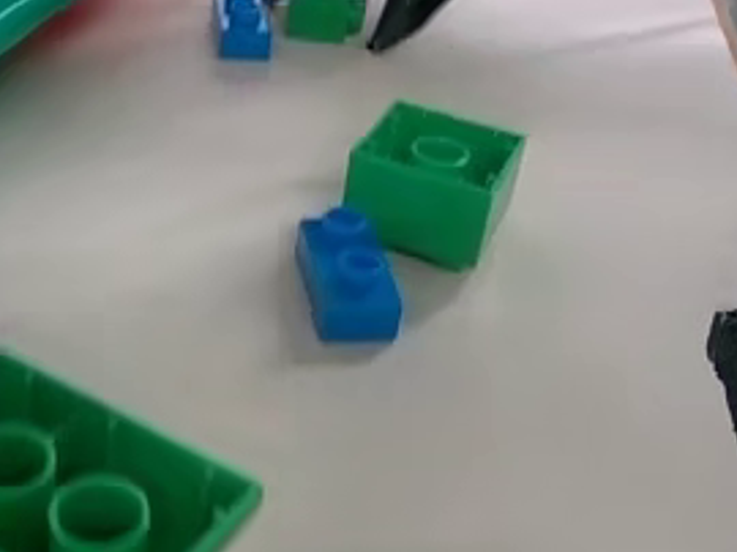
Does a push to the left in the image carry the slimmer green block at column 432, row 173 toward or away from the blue brick at column 238, row 20?
=> toward
In image coordinates where x increases rightward, what sign, negative or positive, does the horizontal displacement from the slimmer green block at column 432, row 173 to the blue brick at column 238, row 20 have?
=> negative
Suppose the gripper picks items starting from the bottom of the frame and working up. Which of the blue brick at column 238, row 20 or the blue block at column 348, row 274 does it pick second?
=> the blue brick
If the camera's near clipping plane were pushed steadily outward, which of the blue block at column 348, row 274 or the blue brick at column 238, row 20 would get clipped first?
=> the blue block
If the blue block at column 348, row 274 is ranked as more distant from the camera than the blue brick at column 238, row 20, is that ranking correct or wrong?
=> wrong
